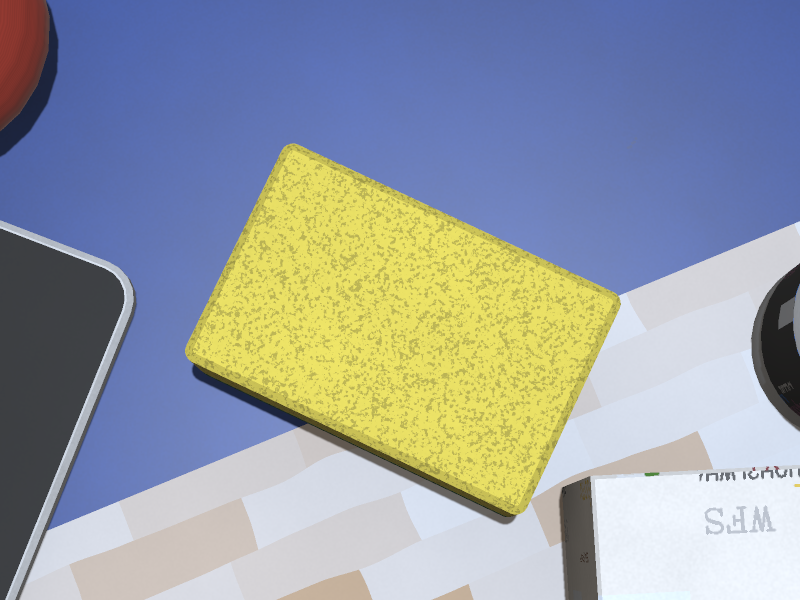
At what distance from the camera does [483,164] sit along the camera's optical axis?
0.518 m

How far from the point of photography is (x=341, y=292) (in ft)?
1.551

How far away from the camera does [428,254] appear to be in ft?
1.554

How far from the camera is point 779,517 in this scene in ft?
1.400

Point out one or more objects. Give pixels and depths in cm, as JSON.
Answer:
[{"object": "sponge", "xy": [402, 330], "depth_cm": 47.2}]

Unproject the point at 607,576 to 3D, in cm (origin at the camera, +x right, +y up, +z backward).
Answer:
(4.3, -5.7, -42.5)

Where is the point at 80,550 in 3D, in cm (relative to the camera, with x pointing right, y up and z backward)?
(-7.9, -6.2, -50.6)

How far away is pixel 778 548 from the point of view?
1.397ft

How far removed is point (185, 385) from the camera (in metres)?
0.512

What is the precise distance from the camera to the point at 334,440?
50.9 centimetres

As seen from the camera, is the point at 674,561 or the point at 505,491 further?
the point at 505,491

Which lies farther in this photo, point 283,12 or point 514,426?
point 283,12

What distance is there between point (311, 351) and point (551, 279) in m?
0.058

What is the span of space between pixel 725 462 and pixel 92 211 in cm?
17.1

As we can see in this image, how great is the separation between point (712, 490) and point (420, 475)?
0.093m

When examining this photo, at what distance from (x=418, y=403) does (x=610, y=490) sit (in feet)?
0.197

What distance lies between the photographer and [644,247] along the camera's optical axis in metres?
0.516

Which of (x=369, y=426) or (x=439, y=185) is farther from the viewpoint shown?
(x=439, y=185)
